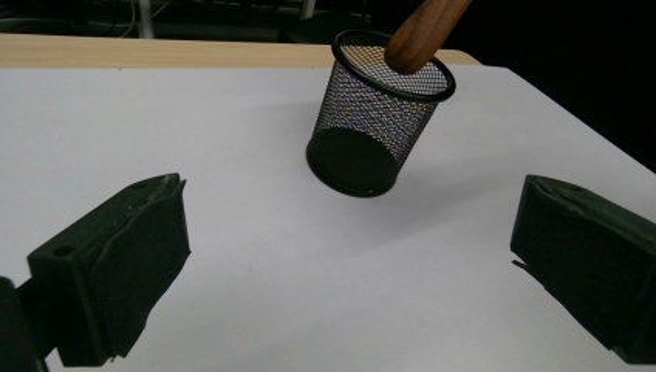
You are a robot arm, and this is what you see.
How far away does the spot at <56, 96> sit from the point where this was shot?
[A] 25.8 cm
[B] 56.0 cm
[A] 25.8 cm

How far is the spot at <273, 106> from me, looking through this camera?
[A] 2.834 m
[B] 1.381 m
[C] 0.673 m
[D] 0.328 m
[D] 0.328 m

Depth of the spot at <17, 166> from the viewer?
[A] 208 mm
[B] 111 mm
[A] 208 mm

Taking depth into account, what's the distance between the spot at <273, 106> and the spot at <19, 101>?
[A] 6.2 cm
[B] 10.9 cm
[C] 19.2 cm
[C] 19.2 cm

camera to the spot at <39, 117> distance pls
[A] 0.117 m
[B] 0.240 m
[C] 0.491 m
[B] 0.240 m

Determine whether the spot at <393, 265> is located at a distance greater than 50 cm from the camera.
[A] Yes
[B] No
[B] No

